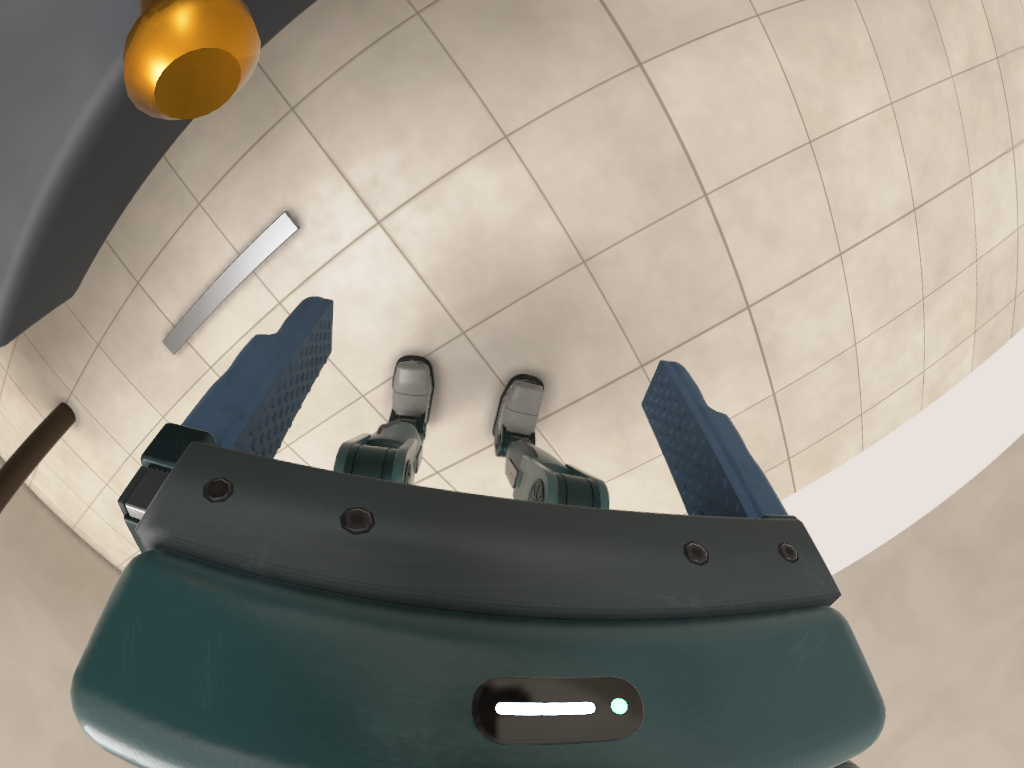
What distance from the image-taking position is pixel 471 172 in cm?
81.6

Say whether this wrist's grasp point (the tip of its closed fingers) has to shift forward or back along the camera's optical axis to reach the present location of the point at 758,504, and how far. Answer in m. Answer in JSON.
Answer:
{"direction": "back", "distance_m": 0.055}

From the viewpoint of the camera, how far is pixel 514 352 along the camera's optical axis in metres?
1.033

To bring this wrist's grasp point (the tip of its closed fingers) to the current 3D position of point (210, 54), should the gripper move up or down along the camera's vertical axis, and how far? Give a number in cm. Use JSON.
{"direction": "up", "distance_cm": 4.3}

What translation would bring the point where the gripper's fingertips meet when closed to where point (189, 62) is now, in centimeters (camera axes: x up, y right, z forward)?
(4.1, -4.6, -10.4)

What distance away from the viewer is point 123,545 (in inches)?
57.16

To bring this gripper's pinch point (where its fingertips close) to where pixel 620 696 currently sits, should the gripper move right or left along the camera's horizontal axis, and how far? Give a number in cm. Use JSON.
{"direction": "right", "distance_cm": 1.7}

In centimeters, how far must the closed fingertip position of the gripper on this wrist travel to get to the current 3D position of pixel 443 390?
94.1

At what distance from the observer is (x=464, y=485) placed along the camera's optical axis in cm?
125.1

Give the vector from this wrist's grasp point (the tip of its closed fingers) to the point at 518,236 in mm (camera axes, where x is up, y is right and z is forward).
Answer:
(284, 18, 738)

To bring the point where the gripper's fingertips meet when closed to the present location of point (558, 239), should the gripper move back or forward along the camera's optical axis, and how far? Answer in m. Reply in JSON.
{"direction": "forward", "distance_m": 0.744}

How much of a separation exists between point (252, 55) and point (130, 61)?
0.023 meters

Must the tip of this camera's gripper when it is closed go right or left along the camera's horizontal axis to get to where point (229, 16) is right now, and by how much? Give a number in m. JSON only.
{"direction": "left", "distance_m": 0.041}

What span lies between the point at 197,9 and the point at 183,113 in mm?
19

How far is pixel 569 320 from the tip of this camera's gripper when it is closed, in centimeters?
86.3

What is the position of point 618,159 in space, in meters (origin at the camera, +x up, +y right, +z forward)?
(0.436, 0.207, 0.809)

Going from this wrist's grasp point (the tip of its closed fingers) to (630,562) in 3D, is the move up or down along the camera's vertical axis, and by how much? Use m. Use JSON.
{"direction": "down", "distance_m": 0.035}

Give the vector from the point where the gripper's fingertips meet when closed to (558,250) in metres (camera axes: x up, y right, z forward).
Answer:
(0.261, 0.099, 0.756)

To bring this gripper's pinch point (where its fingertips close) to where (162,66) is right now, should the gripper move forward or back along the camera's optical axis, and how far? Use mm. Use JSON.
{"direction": "back", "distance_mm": 107}
